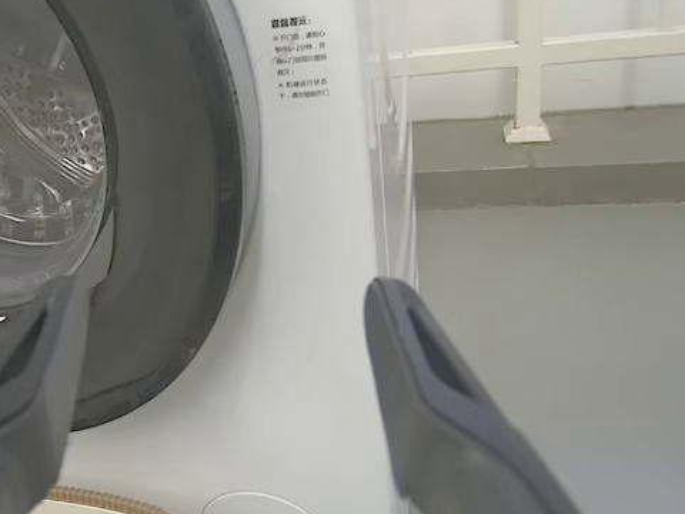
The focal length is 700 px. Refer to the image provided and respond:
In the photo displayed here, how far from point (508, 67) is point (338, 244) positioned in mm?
850

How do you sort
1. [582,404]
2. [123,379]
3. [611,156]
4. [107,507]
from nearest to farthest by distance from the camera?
1. [123,379]
2. [107,507]
3. [582,404]
4. [611,156]

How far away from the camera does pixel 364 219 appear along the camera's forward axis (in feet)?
1.324

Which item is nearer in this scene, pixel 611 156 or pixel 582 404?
pixel 582 404

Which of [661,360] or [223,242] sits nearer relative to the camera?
[223,242]

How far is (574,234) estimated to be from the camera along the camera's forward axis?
1.134 metres

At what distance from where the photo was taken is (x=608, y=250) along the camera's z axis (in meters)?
1.086

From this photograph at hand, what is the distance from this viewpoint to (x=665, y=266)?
1044 millimetres

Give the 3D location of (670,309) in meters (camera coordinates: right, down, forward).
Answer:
(0.386, 0.059, 0.951)

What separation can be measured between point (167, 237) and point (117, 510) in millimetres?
269

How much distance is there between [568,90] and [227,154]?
104.7cm

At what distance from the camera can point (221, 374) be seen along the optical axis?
48.5 cm

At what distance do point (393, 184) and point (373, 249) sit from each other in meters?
0.071

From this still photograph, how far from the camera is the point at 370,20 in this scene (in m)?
0.366

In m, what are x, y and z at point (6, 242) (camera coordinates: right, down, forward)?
(-0.251, -0.009, 0.491)

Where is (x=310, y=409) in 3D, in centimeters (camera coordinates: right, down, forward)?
(-2.5, 10.1, 48.8)

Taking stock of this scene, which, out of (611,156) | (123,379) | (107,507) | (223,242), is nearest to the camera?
(223,242)

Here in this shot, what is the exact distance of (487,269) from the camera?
1.059 m

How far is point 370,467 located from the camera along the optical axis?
508mm

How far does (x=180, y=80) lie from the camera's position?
1.059 ft

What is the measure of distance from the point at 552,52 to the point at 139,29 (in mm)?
956

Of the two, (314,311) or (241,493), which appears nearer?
(314,311)

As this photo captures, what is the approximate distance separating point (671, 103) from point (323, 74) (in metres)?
1.070
